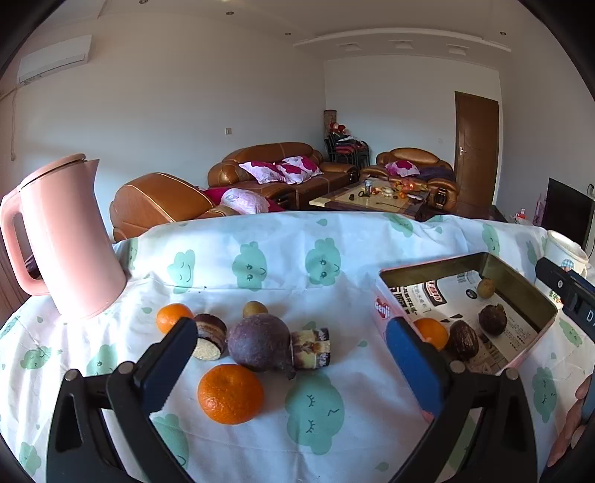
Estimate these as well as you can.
What's the distance from my viewpoint to pixel column 343, row 172?
(1) 1.8 m
(2) 1.1 m
(3) 3.2 m
(4) 5.6 m
3
Depth check: which is nearer the camera, pixel column 373, row 124 or pixel column 385, row 203?
(1) pixel column 373, row 124
(2) pixel column 385, row 203
2
Checking: how far is pixel column 368, row 214 from my camera right now?
(1) 1.4 m
(2) 0.1 m
(3) 0.3 m
(4) 0.6 m
3
What's the depth to pixel column 322, row 116?
(1) 2.4 m
(2) 1.4 m
(3) 3.9 m
(4) 6.6 m
3
What's the camera's distance to pixel column 157, row 86?
(1) 2.7 m
(2) 1.5 m
2
Is the gap between the camera and pixel column 228, row 291 smaller than 0.1 m?
(1) Yes
(2) No
2
